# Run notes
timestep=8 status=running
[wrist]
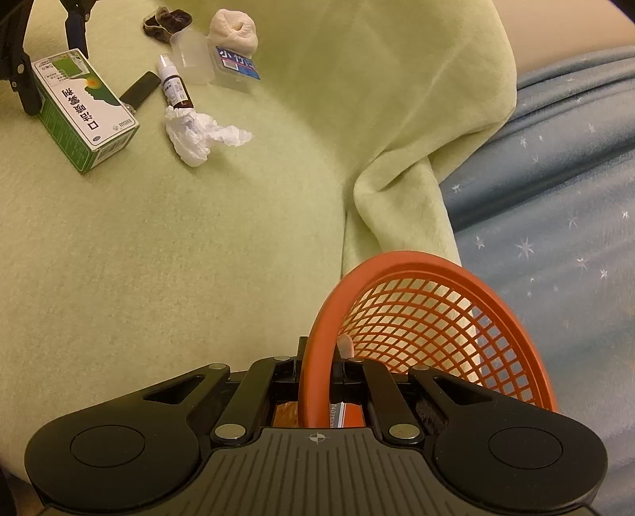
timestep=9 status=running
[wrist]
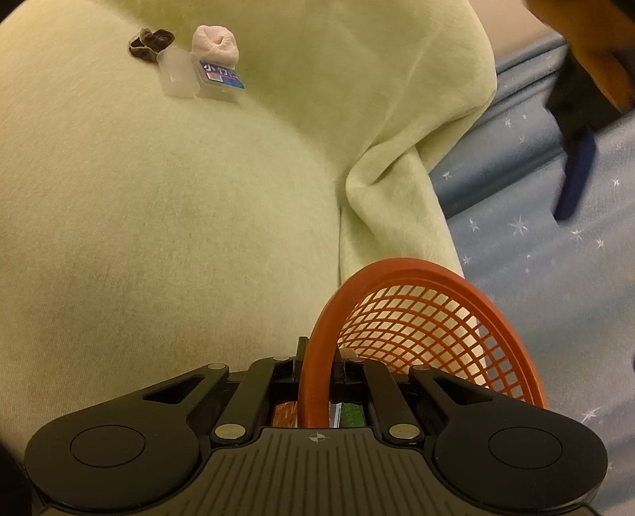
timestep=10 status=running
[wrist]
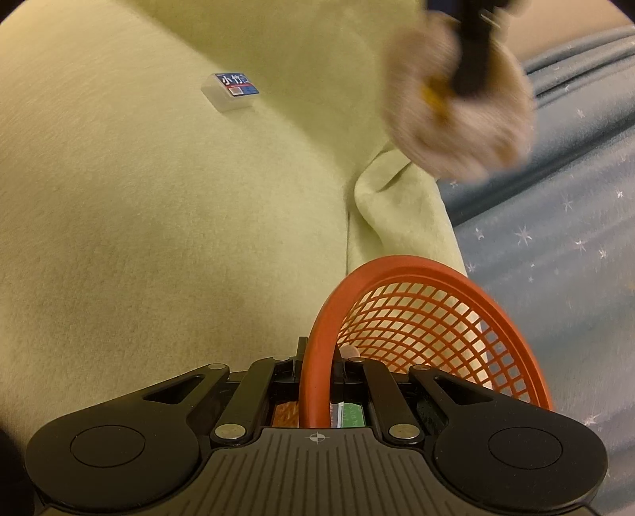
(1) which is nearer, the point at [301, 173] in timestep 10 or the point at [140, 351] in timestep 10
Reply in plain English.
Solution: Of the point at [301, 173] in timestep 10 and the point at [140, 351] in timestep 10, the lower depth value goes to the point at [140, 351] in timestep 10.
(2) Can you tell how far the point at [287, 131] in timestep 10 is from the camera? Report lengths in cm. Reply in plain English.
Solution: The point at [287, 131] in timestep 10 is at a depth of 47.4 cm.
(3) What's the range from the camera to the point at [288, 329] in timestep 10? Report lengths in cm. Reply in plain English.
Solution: The point at [288, 329] in timestep 10 appears at a camera distance of 36.9 cm.
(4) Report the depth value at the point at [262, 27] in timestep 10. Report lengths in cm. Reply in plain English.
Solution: The depth of the point at [262, 27] in timestep 10 is 36.4 cm.
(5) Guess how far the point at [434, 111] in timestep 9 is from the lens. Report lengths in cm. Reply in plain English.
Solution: Relative to the camera, the point at [434, 111] in timestep 9 sits at a depth of 38.5 cm.
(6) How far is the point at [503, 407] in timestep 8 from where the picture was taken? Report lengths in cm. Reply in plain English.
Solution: Along the camera's viewing axis, the point at [503, 407] in timestep 8 is 6.0 cm out.
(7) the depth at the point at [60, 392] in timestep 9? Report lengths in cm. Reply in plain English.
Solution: The camera is separated from the point at [60, 392] in timestep 9 by 15.5 cm.
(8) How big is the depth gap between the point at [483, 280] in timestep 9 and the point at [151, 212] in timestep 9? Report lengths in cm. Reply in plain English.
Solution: Depth-wise, the point at [483, 280] in timestep 9 exceeds the point at [151, 212] in timestep 9 by 20.9 cm.
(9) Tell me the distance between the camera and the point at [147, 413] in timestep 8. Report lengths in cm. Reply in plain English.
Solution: The camera is separated from the point at [147, 413] in timestep 8 by 6.4 cm.
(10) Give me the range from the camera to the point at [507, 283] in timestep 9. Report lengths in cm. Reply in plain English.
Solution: The point at [507, 283] in timestep 9 has a depth from the camera of 45.3 cm.
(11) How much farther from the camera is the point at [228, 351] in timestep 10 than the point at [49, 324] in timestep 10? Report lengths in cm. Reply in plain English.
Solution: The point at [228, 351] in timestep 10 is more remote from the camera than the point at [49, 324] in timestep 10 by 12.3 cm.
